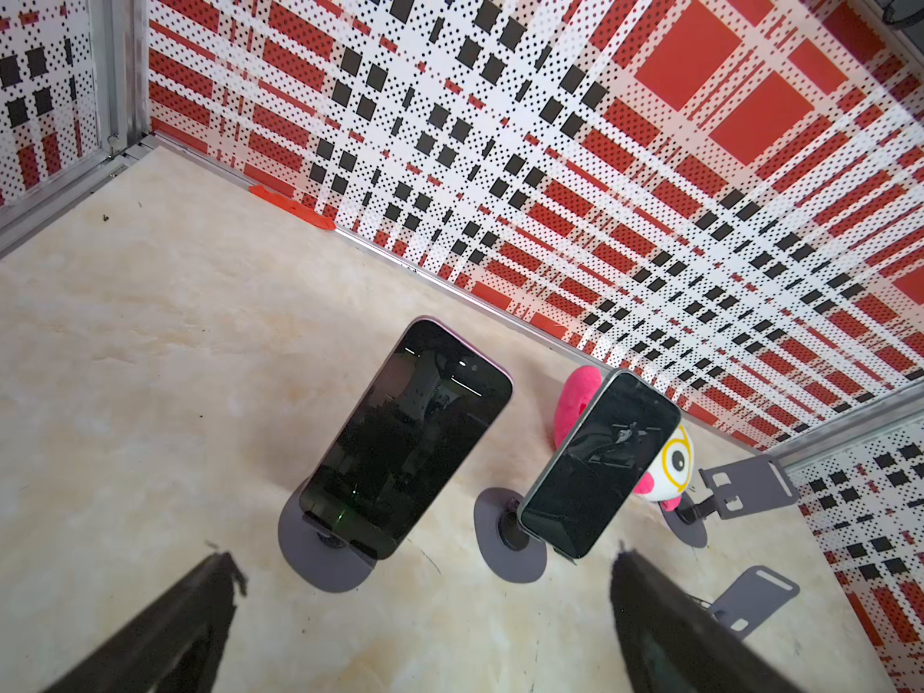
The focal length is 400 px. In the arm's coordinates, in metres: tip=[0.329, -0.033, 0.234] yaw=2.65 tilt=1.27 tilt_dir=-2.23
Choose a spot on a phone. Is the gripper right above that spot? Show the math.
Phone: at (436, 396)
Going straight down, the gripper lands at: (247, 691)
Error right in the picture ≈ 0.047 m
Error up in the picture ≈ 0.112 m
Picture right, in the arm's axes = (cos(yaw), sin(yaw)) = (cos(2.65), sin(2.65)) = (-0.882, 0.472)
Picture up, in the arm's axes = (-sin(yaw), cos(yaw)) = (-0.472, -0.882)
Move = error right × picture right + error up × picture up = 0.047 × (-0.882, 0.472) + 0.112 × (-0.472, -0.882) = (-0.094, -0.077) m
Goal = tip + move = (0.329, -0.033) + (-0.094, -0.077) = (0.235, -0.110) m
Distance to move = √((-0.094)² + (-0.077)²) = 0.122 m
Lined up (within 0.02 m)? 0.122 ≥ 0.02, so no
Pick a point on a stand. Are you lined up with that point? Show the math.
Stand: at (515, 554)
Going straight down, the gripper lands at: (247, 691)
Error right in the picture ≈ 0.215 m
Error up in the picture ≈ 0.102 m
Picture right, in the arm's axes = (cos(yaw), sin(yaw)) = (cos(2.65), sin(2.65)) = (-0.882, 0.472)
Picture up, in the arm's axes = (-sin(yaw), cos(yaw)) = (-0.472, -0.882)
Move = error right × picture right + error up × picture up = 0.215 × (-0.882, 0.472) + 0.102 × (-0.472, -0.882) = (-0.238, 0.012) m
Goal = tip + move = (0.329, -0.033) + (-0.238, 0.012) = (0.091, -0.021) m
Distance to move = √((-0.238)² + 0.012²) = 0.238 m
Lined up (within 0.02 m)? 0.238 ≥ 0.02, so no
